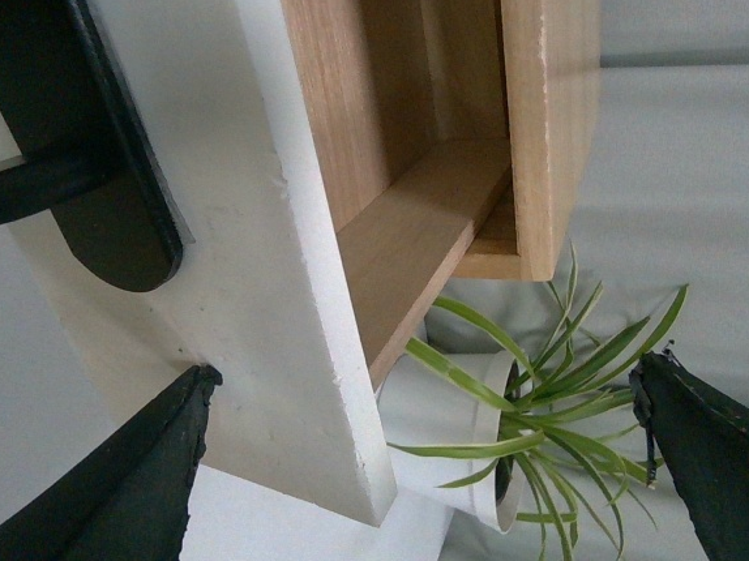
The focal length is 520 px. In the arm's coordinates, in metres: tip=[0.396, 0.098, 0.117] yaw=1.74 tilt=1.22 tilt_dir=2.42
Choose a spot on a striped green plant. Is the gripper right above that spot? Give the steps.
Striped green plant: at (531, 419)
Spot straight below the gripper: (152, 352)
Offset right in the image ≈ 0.412 m
Offset up in the image ≈ -0.087 m
Image right, in the arm's axes = (cos(yaw), sin(yaw)) = (cos(1.74), sin(1.74)) = (-0.168, 0.986)
Image up, in the arm's axes = (-sin(yaw), cos(yaw)) = (-0.986, -0.168)
Move = offset right × image right + offset up × image up = 0.412 × (-0.168, 0.986) + (-0.087) × (-0.986, -0.168) = (0.017, 0.421) m
Goal = tip + move = (0.396, 0.098) + (0.017, 0.421) = (0.413, 0.519) m
Length of the move = √(0.017² + 0.421²) = 0.421 m
Lined up (within 0.02 m)? 0.421 ≥ 0.02, so no
